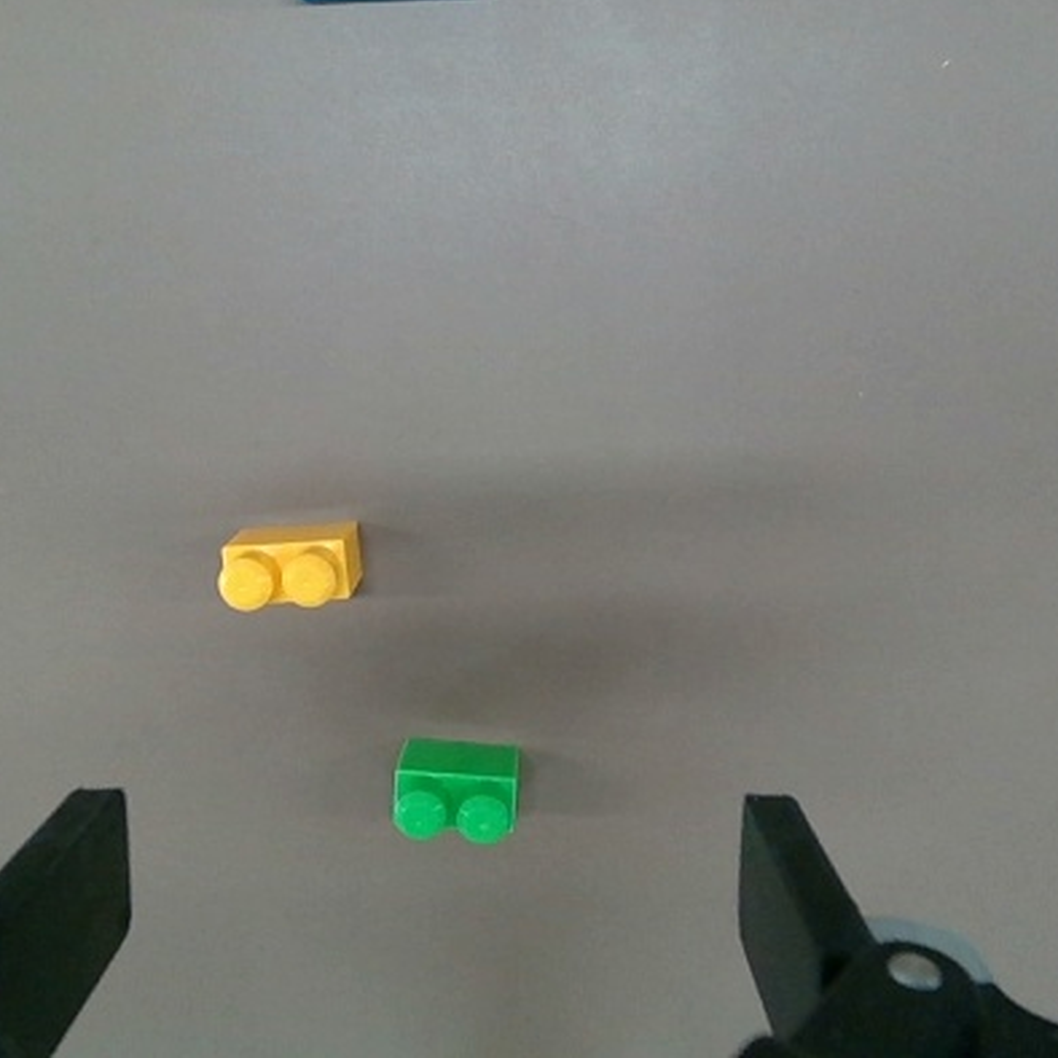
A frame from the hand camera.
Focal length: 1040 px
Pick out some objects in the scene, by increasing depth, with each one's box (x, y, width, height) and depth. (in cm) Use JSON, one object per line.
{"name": "yellow toy brick", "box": [218, 521, 145, 91], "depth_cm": 51.9}
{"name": "green toy brick", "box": [392, 738, 129, 105], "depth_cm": 53.5}

